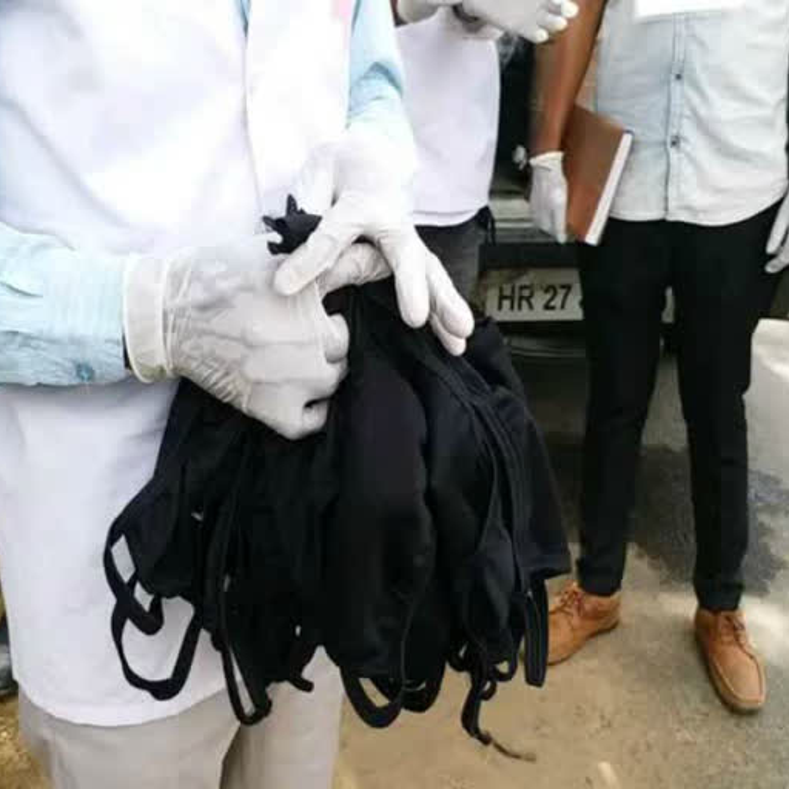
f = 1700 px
The object referred to as the brown folder is roughly 0.24 meters long.
The distance between the camera and the brown folder comes out to 3.16 meters.
distance from the brown folder at x=592, y=171 to the black trousers at x=705, y=386 is roughly 0.48 meters
In this image, the depth of the black trousers at x=705, y=386 is roughly 3.28 meters.
